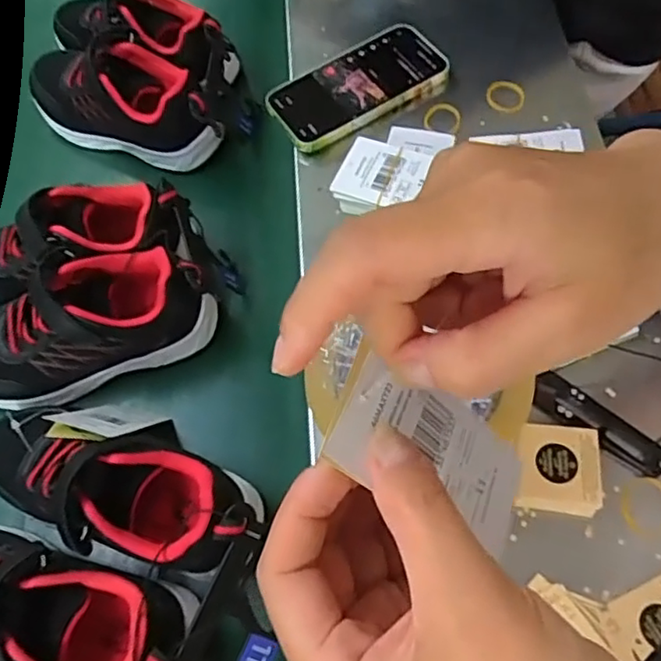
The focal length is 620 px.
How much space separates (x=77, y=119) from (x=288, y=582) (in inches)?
20.49

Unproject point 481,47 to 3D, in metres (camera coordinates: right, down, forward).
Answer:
(0.163, -0.306, 0.670)

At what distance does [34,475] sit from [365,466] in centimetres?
28.4

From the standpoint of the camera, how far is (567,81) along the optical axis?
70.7 centimetres

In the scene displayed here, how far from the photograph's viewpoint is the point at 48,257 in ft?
1.398

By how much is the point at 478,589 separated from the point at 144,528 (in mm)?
281

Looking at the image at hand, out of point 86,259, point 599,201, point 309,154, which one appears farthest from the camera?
point 309,154

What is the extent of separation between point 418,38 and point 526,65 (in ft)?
0.656

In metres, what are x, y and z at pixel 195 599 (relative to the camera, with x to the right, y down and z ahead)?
(-0.083, 0.165, 0.382)

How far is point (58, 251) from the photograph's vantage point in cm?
43.0

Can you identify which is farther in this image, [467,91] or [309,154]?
[467,91]

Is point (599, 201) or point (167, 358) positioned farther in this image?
point (167, 358)

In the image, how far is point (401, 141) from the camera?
1.581ft

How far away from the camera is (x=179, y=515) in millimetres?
399

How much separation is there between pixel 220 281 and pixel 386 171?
0.151m

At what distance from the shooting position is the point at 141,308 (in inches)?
18.52

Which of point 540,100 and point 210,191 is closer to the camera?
point 210,191

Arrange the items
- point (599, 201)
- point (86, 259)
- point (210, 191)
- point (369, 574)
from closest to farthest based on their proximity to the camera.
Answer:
point (599, 201) < point (369, 574) < point (86, 259) < point (210, 191)

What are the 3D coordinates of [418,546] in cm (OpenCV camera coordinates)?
(2.3, 5.6, 16.2)

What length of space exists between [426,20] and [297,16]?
9.30 inches

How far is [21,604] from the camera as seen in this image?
0.330m

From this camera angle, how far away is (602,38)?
2.044ft

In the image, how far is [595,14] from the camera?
0.601m
